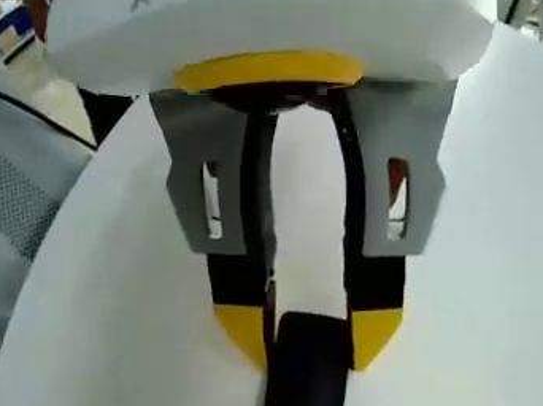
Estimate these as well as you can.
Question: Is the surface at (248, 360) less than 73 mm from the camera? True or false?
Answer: false

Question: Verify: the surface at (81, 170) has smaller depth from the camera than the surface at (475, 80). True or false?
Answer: true

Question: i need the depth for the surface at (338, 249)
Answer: about 190 mm

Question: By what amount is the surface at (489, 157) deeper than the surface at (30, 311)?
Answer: about 53 mm

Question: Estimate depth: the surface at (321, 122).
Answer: about 258 mm

